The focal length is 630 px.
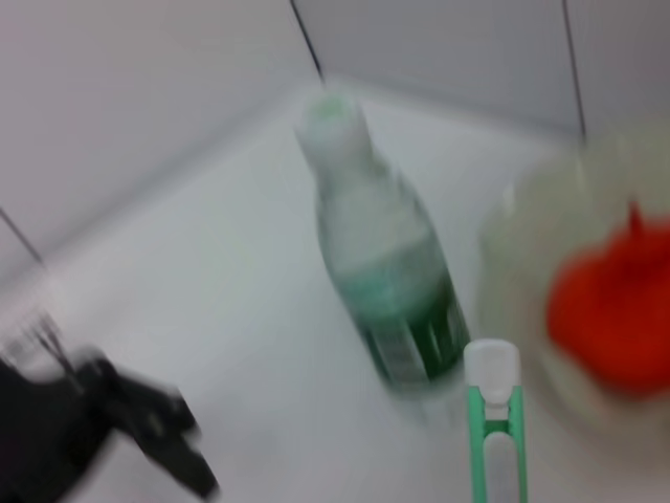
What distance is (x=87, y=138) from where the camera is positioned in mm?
705

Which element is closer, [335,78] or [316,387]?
[316,387]

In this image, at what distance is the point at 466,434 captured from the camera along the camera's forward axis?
34.5 cm

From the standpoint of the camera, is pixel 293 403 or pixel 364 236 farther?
pixel 293 403

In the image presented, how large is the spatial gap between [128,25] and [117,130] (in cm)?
11.3

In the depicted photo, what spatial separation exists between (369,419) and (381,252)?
0.126m

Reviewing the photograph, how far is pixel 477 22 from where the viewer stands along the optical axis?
51.8 centimetres

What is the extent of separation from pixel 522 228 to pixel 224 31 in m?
0.489

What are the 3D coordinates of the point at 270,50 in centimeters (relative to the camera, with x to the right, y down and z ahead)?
(-8.6, -24.4, 76.9)

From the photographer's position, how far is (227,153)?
2.408 ft

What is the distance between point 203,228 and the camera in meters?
0.624

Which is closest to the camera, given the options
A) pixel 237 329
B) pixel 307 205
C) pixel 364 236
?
pixel 364 236

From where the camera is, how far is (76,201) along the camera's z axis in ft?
2.378

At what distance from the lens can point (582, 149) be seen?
399mm

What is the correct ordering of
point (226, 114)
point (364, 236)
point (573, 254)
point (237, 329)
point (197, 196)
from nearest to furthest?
point (364, 236)
point (573, 254)
point (237, 329)
point (197, 196)
point (226, 114)

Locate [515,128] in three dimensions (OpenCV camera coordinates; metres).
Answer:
(0.149, -0.107, 0.548)

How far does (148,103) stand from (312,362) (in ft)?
1.403

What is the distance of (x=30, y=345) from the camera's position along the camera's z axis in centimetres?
58.4

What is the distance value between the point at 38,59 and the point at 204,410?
42.8 cm

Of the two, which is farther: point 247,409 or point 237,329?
point 237,329

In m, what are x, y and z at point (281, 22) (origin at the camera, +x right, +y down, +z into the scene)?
(-0.073, -0.275, 0.761)

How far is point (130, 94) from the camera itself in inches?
27.91

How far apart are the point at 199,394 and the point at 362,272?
0.664 ft
